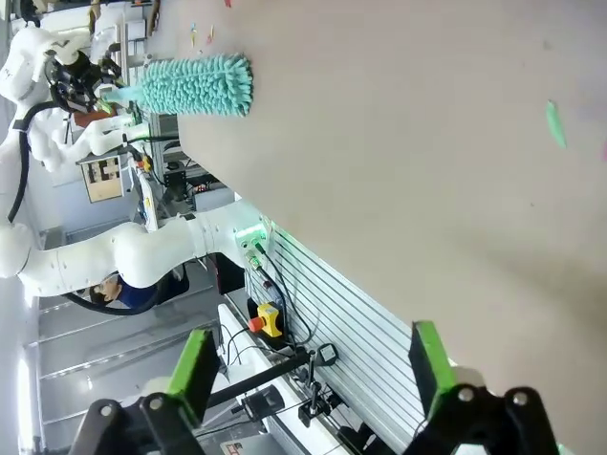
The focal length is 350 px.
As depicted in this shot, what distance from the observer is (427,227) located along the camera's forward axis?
31.0cm

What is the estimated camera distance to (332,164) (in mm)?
406

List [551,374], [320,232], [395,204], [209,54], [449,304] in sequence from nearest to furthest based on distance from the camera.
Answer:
[551,374] < [449,304] < [395,204] < [320,232] < [209,54]

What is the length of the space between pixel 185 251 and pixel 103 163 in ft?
7.584

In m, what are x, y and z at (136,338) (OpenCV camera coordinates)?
(-1.886, 1.246, 3.443)

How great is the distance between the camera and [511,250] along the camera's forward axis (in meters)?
0.241

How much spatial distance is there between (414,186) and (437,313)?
0.128 m

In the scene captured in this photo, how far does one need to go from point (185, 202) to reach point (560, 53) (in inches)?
105.76

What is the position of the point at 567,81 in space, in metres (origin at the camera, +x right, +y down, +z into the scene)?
(0.177, -0.099, 0.168)

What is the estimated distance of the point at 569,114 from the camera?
6.88 inches

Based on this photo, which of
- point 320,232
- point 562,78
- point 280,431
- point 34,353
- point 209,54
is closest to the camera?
point 562,78

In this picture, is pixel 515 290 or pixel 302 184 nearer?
pixel 515 290

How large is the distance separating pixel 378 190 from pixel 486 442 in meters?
0.293

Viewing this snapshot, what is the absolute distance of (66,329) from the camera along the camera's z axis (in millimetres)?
3327

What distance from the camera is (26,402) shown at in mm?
2211

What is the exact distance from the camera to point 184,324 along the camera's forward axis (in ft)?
12.170

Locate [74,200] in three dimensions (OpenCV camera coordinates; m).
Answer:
(-3.074, -0.380, 3.920)

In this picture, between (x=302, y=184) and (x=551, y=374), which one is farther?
(x=302, y=184)

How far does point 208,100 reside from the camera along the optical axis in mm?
550

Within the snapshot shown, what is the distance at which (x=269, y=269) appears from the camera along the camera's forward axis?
3.029ft

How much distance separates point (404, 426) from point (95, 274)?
0.785m

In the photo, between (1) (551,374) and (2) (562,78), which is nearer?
(2) (562,78)

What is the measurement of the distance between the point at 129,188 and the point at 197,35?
2565mm
